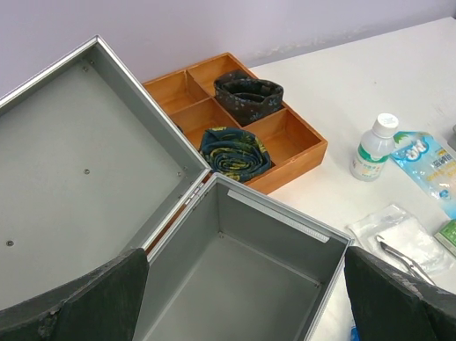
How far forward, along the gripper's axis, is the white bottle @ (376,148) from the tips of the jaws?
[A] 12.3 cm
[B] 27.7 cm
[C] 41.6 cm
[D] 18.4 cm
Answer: B
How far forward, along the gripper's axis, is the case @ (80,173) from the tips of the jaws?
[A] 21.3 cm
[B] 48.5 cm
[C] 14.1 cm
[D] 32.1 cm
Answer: C
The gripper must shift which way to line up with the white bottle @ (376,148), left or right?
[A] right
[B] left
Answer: A
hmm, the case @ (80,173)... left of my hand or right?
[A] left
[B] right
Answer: A
